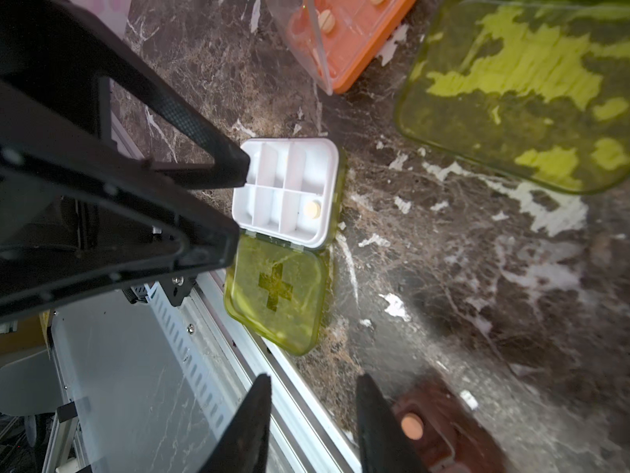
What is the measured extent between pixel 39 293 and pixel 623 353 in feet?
0.648

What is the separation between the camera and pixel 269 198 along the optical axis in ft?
0.629

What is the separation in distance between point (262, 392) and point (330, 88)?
15.5 cm

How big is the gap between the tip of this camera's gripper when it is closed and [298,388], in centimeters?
12.0

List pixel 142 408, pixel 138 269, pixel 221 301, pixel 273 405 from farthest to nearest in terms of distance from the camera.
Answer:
pixel 142 408, pixel 221 301, pixel 273 405, pixel 138 269

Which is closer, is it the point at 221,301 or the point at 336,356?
the point at 336,356

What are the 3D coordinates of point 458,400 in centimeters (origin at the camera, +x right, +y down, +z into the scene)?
(7.5, 8.0, 14.0)

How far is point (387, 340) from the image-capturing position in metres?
0.161

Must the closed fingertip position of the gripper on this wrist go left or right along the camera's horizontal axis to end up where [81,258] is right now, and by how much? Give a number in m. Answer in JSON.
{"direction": "left", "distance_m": 0.063}

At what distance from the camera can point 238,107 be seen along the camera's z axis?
237mm

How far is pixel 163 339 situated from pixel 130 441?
7.07 inches

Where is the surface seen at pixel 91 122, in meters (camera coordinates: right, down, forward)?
(-0.086, -0.041, 0.101)

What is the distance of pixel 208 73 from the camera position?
0.859ft

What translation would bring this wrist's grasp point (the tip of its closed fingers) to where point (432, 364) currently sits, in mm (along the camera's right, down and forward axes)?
(66, 15, 52)

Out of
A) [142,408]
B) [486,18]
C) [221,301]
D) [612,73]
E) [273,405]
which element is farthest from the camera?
[142,408]

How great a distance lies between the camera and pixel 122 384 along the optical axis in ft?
1.246

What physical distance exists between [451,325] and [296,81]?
185 mm

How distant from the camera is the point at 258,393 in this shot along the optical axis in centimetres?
8.1

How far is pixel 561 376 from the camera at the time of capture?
117 mm

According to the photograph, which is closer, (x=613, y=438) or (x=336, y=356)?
(x=613, y=438)

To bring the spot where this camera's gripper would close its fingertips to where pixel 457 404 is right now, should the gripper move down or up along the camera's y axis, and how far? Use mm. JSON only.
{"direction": "down", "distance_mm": 31}

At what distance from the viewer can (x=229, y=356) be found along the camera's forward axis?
24.5cm

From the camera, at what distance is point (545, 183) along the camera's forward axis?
11.9 centimetres

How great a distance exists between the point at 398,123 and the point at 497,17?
2.35 inches

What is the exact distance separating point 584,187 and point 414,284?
0.268ft

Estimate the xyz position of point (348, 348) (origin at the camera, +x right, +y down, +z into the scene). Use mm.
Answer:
(22, 69, 176)

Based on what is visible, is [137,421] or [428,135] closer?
[428,135]
